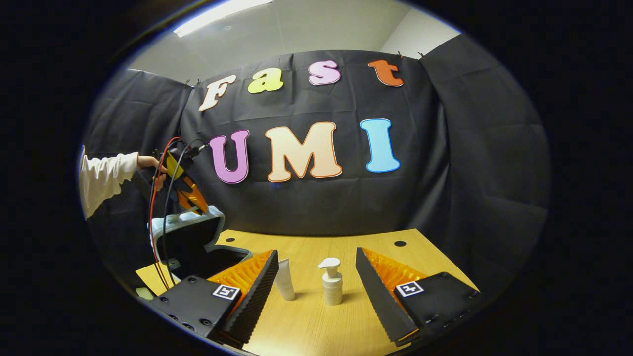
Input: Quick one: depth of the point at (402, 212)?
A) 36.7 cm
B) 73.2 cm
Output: B)
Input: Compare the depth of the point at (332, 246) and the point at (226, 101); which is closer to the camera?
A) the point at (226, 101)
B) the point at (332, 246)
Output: B)
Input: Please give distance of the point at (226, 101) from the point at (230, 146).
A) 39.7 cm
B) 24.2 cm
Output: A)
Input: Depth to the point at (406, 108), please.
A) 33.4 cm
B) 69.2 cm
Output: B)
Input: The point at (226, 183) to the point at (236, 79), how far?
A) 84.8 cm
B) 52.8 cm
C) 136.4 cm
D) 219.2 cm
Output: A)
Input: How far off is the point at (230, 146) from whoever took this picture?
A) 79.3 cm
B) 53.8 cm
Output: A)
